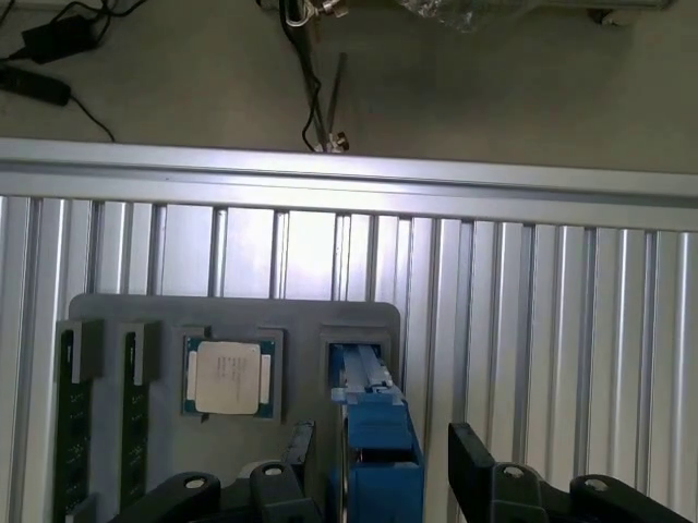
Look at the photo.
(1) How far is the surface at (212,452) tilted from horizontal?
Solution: 1 deg
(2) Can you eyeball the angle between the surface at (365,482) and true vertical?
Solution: 87 deg
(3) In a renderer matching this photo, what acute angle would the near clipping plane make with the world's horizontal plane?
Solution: 3 deg
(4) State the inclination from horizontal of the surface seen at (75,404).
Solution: 81 deg
